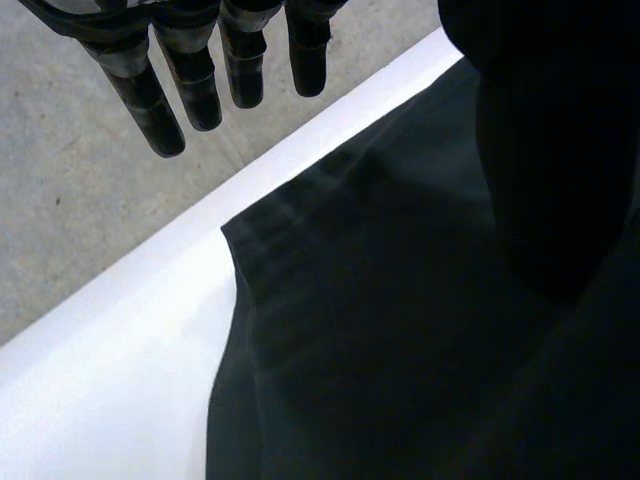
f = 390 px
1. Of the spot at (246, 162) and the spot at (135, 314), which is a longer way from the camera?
spot at (246, 162)
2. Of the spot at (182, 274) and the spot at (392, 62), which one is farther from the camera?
spot at (392, 62)
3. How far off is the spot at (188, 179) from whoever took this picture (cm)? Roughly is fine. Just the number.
53
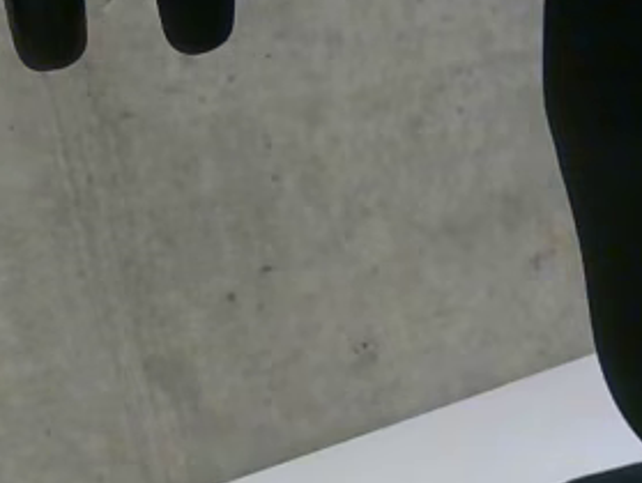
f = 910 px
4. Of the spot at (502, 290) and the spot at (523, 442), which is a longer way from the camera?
spot at (502, 290)
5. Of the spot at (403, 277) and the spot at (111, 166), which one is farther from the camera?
spot at (403, 277)
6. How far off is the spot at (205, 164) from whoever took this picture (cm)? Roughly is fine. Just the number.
76
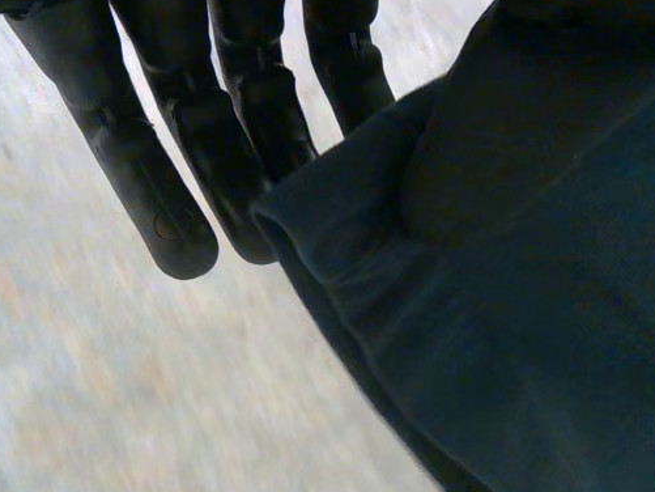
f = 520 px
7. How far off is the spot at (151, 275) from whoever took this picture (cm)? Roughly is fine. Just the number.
61
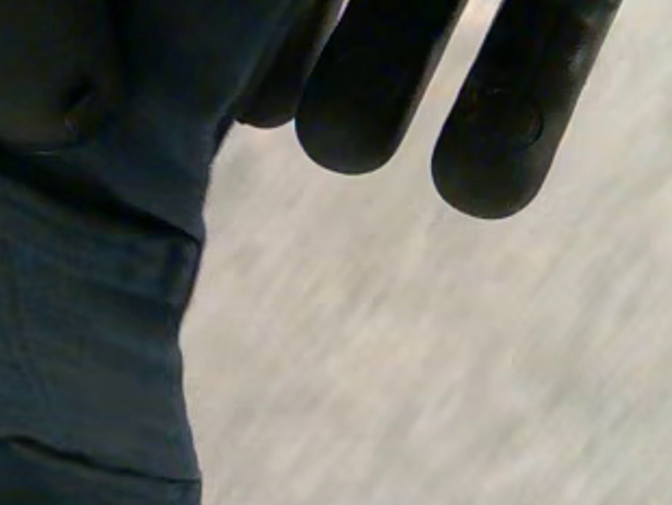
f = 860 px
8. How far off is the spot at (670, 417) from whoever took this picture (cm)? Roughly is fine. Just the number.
61
